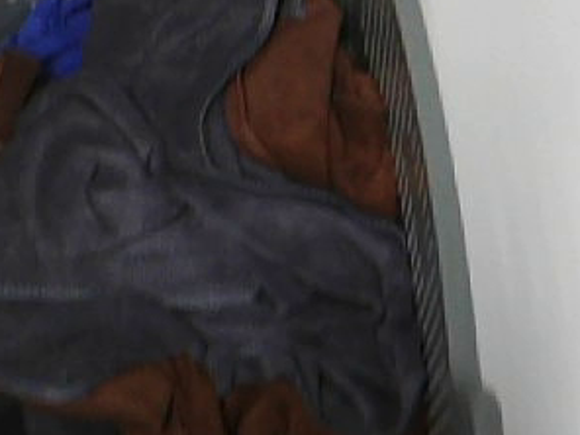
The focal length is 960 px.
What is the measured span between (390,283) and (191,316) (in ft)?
0.332

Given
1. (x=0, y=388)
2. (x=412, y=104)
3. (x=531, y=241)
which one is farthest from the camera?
(x=531, y=241)

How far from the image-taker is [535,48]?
1.865 feet

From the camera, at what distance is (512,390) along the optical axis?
1.654ft

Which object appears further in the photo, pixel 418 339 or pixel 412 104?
pixel 418 339

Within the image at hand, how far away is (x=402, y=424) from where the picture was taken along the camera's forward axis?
449 millimetres

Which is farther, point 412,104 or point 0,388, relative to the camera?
point 0,388

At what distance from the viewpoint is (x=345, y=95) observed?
506mm

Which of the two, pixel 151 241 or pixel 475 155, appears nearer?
pixel 151 241

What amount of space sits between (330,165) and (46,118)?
0.145m

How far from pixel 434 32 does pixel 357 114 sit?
107 millimetres

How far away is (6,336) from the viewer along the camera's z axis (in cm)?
46.5

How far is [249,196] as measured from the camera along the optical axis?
19.42 inches

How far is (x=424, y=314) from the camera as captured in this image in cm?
44.2

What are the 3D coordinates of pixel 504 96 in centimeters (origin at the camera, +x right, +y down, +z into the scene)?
(12.5, -7.0, 55.9)

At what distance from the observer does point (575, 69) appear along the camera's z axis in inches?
22.16

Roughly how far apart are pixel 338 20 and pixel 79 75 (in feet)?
0.461

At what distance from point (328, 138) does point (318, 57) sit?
0.047 m

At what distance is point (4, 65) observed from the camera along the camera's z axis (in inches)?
20.11

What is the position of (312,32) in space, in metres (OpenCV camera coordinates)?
(0.012, -0.100, 0.521)

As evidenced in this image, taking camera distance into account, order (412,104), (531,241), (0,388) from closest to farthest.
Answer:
(412,104), (0,388), (531,241)

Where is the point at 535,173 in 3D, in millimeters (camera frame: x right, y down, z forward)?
(139, -25, 543)

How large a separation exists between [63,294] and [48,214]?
0.041 m
